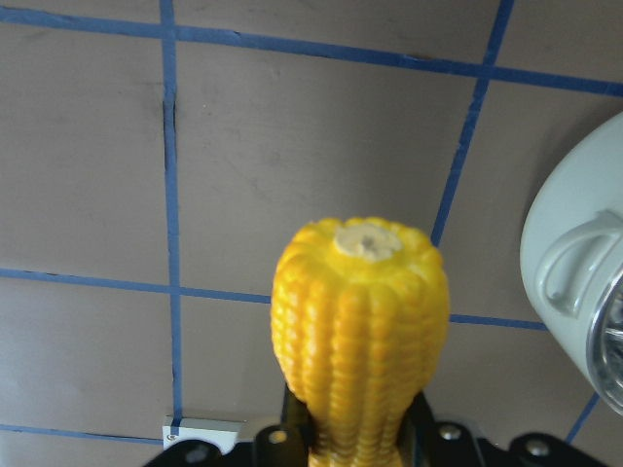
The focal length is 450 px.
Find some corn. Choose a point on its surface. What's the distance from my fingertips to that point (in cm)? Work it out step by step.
Where the fingertips would meet: pixel (348, 396), depth ≈ 16.0 cm
Corn: pixel (360, 310), depth ≈ 10.7 cm
Forward = object depth - fingertip depth = 10.7 - 16.0 = -5.3 cm
Right of the fingertips ≈ -0.1 cm
Down from the fingertips ≈ -4.0 cm
Straight-line distance = √(forward² + right² + down²) = √((-5.3)² + (-0.1)² + (-4.0)²) = 6.6 cm
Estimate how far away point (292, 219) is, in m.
0.407
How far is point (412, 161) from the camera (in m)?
0.379
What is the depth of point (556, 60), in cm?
33.9
